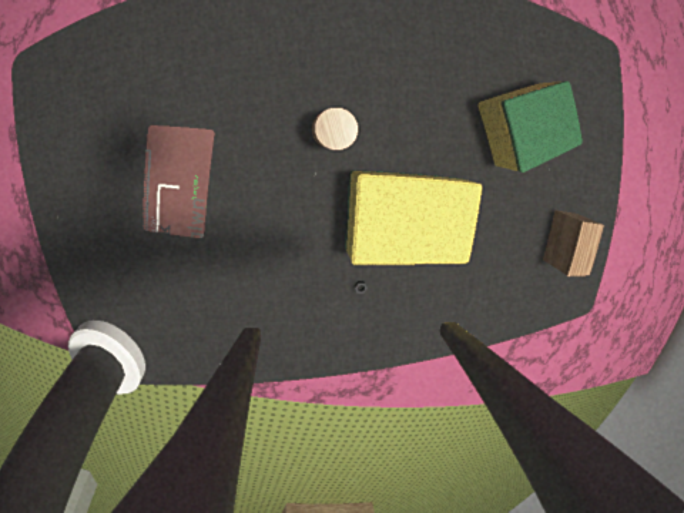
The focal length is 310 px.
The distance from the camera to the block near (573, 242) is 25.5 centimeters.
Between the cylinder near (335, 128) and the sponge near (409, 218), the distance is 8.2 centimeters.
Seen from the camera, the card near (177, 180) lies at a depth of 20.7 centimeters.
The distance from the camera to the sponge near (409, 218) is 22.0 centimeters.
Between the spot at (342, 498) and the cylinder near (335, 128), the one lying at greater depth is the spot at (342, 498).
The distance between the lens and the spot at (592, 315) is 36.6 centimeters.
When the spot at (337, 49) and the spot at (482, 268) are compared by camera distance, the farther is the spot at (482, 268).
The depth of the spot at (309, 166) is 22.3 centimeters.
